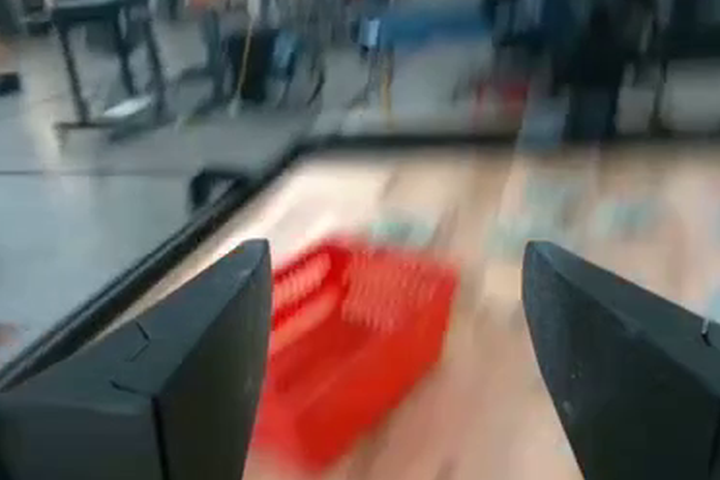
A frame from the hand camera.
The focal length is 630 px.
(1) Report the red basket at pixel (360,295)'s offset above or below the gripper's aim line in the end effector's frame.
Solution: 14.3 centimeters down
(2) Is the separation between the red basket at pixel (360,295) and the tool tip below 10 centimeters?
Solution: nope
